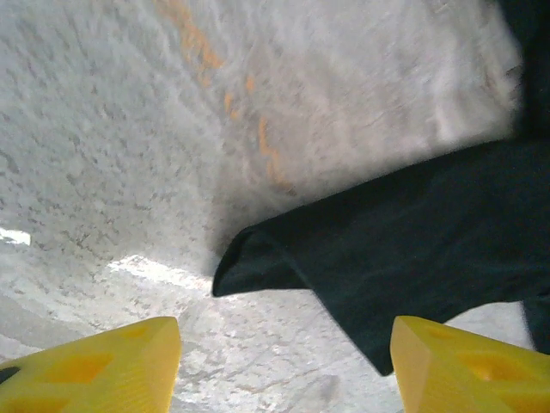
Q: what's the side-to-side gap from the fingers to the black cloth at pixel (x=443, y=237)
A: 0.082 m to the right.
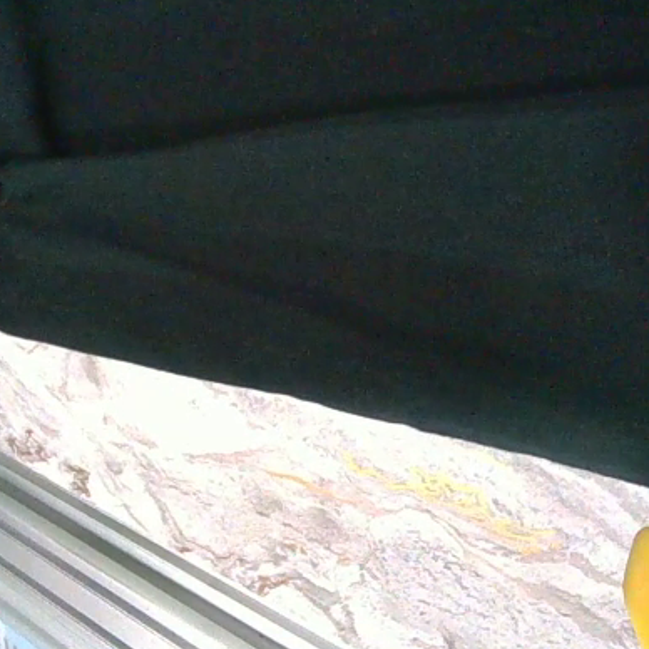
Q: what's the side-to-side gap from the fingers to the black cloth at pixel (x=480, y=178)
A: 0.051 m to the right.
